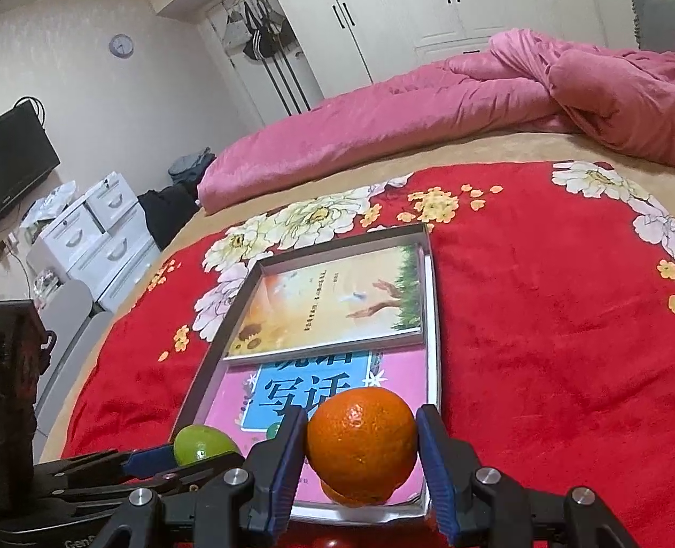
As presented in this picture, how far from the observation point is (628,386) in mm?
149

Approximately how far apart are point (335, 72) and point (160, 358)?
2555 millimetres

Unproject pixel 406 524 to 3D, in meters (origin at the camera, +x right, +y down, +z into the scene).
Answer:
(0.034, 0.128, 0.129)

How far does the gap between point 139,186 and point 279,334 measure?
213.9 cm

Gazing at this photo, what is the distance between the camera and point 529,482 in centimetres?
13.9

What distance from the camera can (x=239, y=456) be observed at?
0.505 ft

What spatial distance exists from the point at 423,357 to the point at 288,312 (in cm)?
16.0

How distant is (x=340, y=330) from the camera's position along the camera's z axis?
29.5cm

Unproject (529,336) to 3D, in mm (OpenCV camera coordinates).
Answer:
(147, 43, 217)

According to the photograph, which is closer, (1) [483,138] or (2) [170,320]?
(2) [170,320]

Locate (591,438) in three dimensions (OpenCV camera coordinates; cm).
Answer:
(16.2, 9.8, 14.2)

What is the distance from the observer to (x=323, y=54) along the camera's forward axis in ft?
7.115

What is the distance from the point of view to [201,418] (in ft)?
0.909

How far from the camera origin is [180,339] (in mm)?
399

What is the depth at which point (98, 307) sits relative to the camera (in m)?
1.138

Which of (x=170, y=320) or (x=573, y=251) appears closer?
(x=573, y=251)

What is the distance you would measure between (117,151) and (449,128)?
2088 mm

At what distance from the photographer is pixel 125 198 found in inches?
53.90

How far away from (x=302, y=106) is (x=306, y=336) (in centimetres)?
330.0

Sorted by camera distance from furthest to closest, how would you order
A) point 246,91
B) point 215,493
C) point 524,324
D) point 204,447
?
point 246,91 > point 524,324 > point 204,447 > point 215,493

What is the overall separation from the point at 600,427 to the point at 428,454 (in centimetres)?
15.8

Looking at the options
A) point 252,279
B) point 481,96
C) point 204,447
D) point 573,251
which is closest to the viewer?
point 204,447

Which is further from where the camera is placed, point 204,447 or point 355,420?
point 204,447
